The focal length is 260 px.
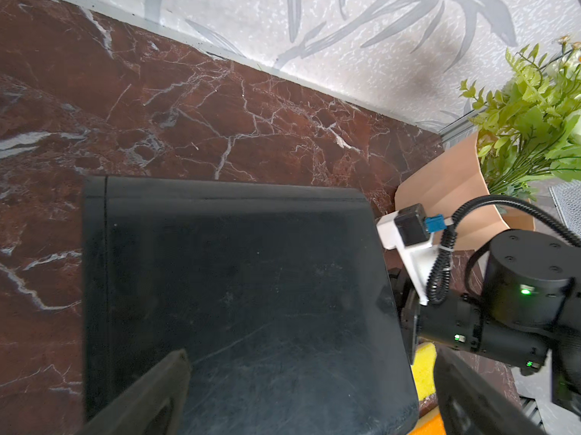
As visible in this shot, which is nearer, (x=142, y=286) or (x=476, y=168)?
(x=142, y=286)

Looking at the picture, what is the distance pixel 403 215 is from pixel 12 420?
36.0 cm

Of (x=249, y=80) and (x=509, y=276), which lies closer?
(x=509, y=276)

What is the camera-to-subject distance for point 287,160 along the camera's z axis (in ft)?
1.394

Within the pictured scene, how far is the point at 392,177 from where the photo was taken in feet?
1.854

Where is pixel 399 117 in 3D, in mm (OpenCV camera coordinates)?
(290, -250, 660)

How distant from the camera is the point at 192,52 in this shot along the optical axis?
0.391 metres

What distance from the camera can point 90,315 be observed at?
0.357 ft

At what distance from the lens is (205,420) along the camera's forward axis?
0.382 ft

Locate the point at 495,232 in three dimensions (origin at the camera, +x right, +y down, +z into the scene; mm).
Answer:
(326, 23, 383)

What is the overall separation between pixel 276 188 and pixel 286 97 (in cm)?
34.4

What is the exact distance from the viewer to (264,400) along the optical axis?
13.1cm

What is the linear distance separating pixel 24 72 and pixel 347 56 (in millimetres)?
466

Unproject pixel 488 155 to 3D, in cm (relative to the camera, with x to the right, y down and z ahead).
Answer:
(35.7, -10.5, 43.6)

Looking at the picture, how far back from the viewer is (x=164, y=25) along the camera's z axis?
399 mm

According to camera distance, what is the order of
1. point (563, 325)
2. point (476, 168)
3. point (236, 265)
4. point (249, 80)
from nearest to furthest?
point (236, 265), point (563, 325), point (476, 168), point (249, 80)

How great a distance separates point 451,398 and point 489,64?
0.750m

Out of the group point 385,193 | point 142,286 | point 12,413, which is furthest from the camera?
point 385,193

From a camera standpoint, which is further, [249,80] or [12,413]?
[249,80]

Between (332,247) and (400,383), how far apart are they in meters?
0.104

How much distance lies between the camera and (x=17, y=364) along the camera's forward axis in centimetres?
22.4

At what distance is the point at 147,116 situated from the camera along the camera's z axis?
33.2 cm

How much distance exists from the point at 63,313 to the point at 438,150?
2.748ft
